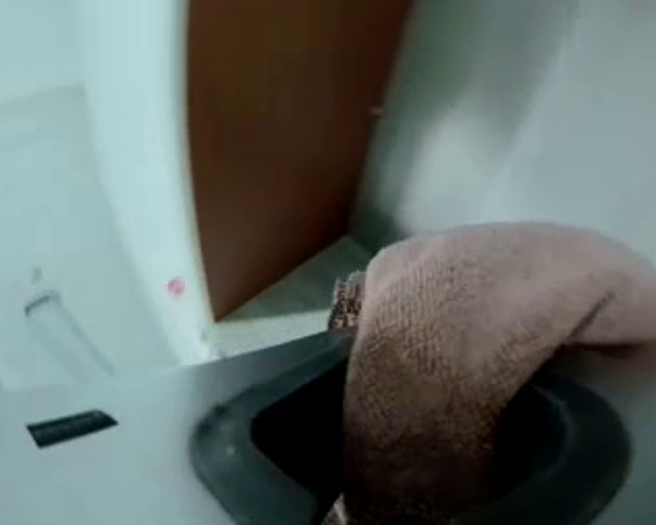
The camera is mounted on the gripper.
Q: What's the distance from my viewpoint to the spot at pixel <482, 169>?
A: 16.3 cm
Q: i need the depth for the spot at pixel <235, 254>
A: 17.8 cm
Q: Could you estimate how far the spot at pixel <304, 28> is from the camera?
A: 10.4 cm
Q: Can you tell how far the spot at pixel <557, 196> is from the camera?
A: 14.0 cm
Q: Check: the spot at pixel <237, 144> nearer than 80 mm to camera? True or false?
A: false
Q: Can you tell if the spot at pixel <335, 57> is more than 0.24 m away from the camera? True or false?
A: false
